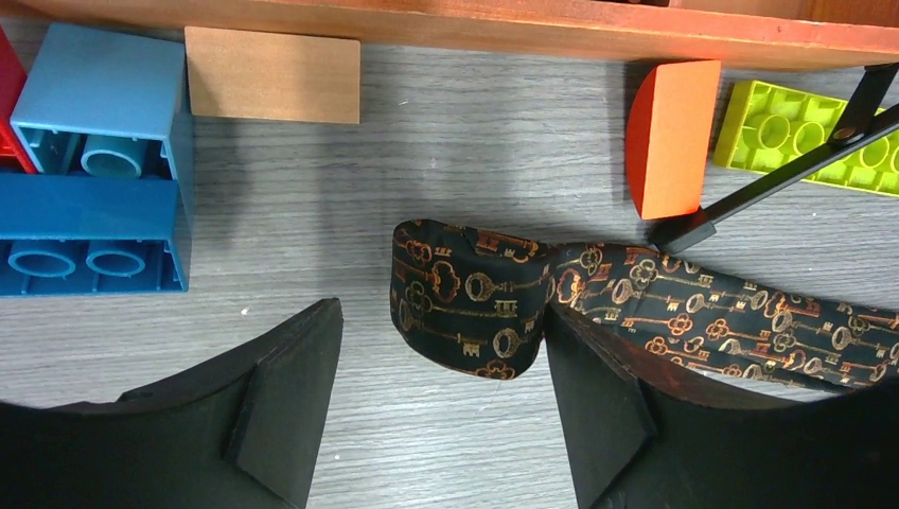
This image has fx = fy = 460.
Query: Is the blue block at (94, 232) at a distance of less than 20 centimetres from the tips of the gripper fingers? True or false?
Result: True.
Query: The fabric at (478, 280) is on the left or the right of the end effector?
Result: right
